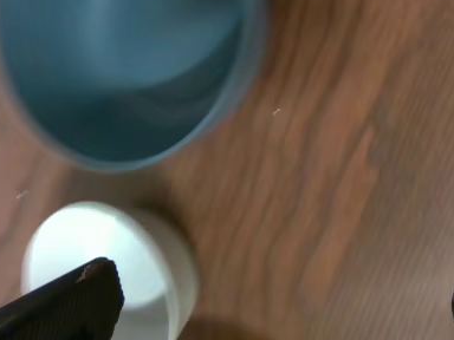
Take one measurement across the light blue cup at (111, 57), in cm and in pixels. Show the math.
Actual span ≈ 15.9 cm
Edge pixels: (0, 57), (261, 57)
Span in the image = 261 − 0 = 261 px
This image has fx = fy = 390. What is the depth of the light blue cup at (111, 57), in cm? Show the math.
Depth = focal length × actual span ÷ span in the image = 390 × 15.9 ÷ 261 = 23.8 cm
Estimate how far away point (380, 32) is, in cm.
20.9
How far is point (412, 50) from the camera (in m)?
0.205
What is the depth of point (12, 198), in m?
0.318
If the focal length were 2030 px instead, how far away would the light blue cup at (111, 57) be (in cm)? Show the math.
Depth = focal length × actual span ÷ span in the image = 2030 × 15.9 ÷ 261 = 123.7 cm
